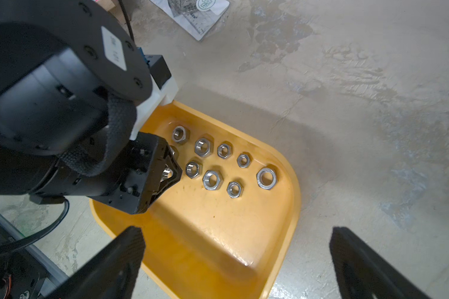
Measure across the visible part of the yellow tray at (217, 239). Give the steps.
Actual span ≈ 17.0 cm
Edge pixels: (155, 281), (257, 140)
Span in pixels = √((257 − 155)² + (281 − 140)²) = 174 px
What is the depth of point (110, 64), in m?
0.092
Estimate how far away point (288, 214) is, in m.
0.228
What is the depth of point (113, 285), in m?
0.077
